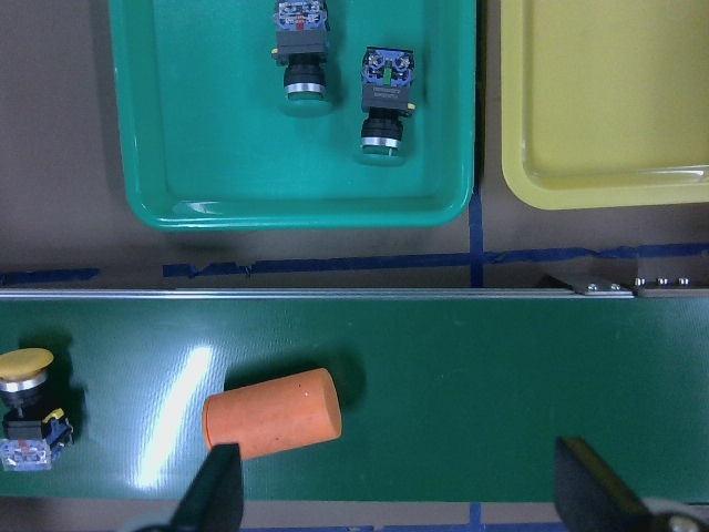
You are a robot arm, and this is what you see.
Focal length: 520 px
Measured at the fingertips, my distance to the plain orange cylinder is 174 millimeters.
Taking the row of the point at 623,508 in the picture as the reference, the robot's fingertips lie above it.
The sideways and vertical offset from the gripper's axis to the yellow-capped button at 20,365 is 231 millimeters to the left and 26 millimeters down.
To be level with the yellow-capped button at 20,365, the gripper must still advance 171 millimeters.
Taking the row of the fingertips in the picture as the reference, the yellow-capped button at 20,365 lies above it.
